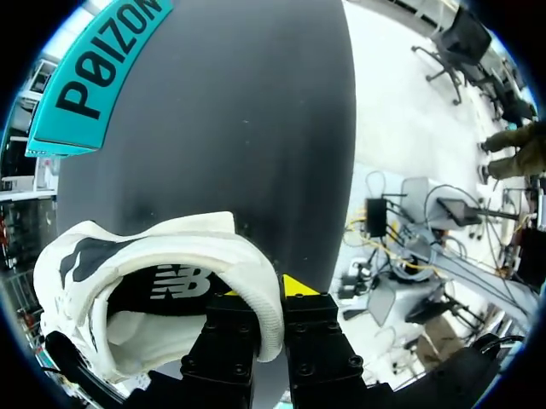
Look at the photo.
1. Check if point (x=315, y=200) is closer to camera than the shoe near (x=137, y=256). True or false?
False
